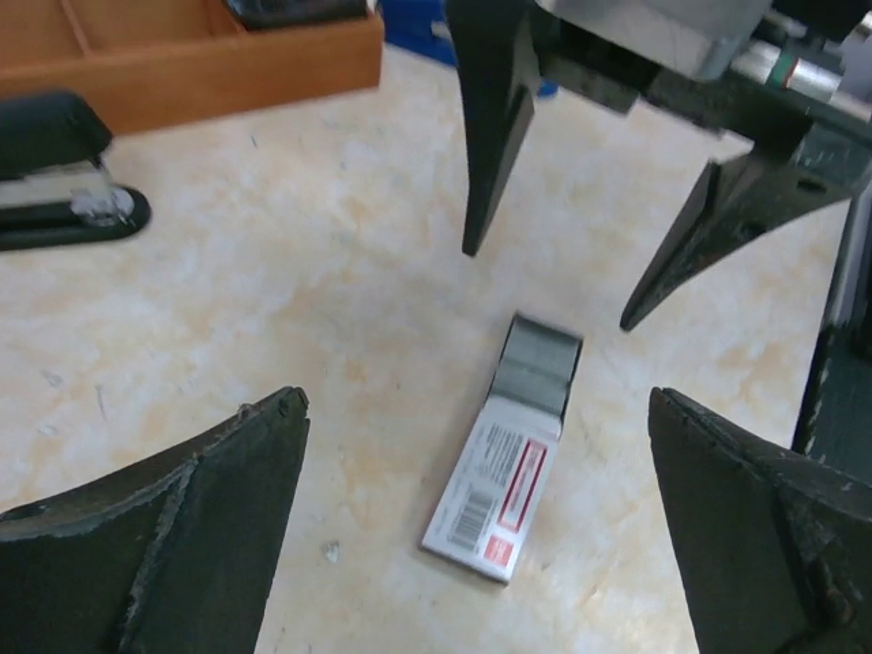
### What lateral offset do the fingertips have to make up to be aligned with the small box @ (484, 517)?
Probably 0.4 cm right.

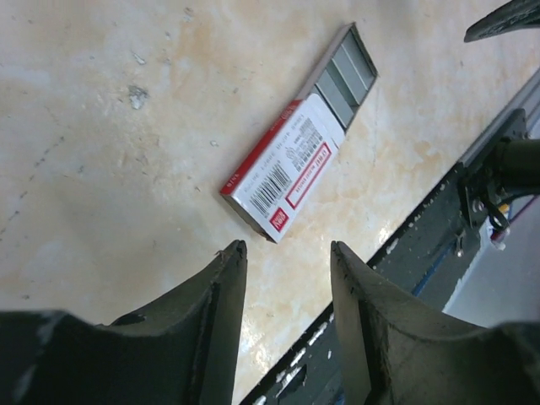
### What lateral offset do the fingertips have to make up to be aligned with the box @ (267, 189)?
Probably 1.0 cm left.

